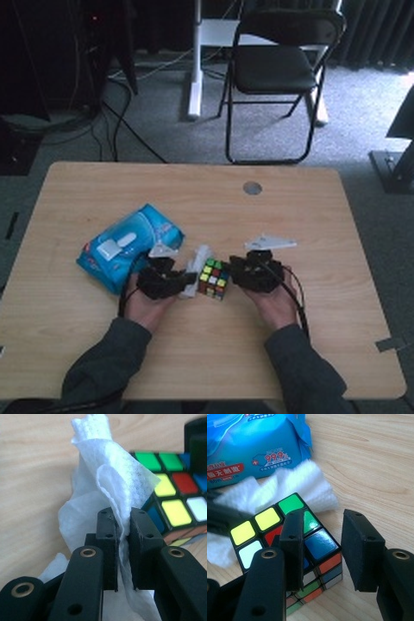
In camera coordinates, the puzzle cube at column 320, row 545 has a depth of 3.5 inches.
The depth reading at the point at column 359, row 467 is 8.6 inches.
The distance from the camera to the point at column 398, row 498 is 7.3 inches.
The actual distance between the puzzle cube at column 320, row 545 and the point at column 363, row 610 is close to 3.1 inches.
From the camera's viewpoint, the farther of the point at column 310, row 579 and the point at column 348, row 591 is the point at column 348, row 591.
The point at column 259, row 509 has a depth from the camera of 5.8 inches.
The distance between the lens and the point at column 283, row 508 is 4.4 inches.
